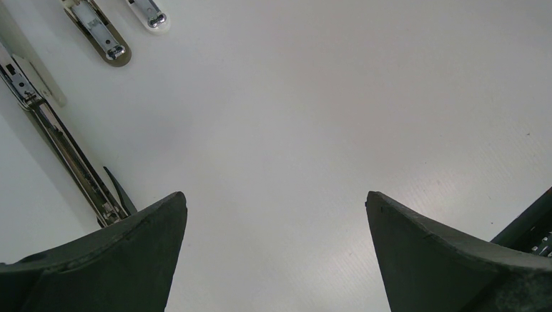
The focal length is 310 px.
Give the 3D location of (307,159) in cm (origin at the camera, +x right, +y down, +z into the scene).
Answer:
(3.3, 0.4, 33.0)

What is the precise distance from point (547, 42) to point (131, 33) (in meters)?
0.492

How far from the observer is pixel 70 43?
0.309 meters

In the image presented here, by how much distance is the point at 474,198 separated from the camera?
352 millimetres

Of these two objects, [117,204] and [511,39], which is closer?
[117,204]

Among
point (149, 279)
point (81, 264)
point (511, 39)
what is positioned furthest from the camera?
point (511, 39)

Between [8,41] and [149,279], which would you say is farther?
[8,41]

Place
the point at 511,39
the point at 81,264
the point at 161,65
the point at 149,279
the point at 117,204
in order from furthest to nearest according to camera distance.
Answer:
the point at 511,39 → the point at 161,65 → the point at 117,204 → the point at 149,279 → the point at 81,264

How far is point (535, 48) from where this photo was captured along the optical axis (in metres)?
0.379

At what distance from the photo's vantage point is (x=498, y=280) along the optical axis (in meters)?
0.059

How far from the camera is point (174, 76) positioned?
31.9cm

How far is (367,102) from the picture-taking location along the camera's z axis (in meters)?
0.344

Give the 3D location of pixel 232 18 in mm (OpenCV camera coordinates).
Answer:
(-46, -147, 332)

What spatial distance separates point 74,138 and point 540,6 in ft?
1.848

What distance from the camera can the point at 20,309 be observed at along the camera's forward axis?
56 mm

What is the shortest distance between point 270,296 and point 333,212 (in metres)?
0.109

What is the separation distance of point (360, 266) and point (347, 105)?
176 millimetres

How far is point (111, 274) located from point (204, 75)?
0.268 meters

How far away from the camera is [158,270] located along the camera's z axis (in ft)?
0.377

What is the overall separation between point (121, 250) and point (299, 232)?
9.81 inches

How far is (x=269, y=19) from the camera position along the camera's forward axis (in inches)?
13.29

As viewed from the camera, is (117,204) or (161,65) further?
(161,65)

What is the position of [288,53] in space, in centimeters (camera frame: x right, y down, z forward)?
(1.4, -11.1, 33.7)
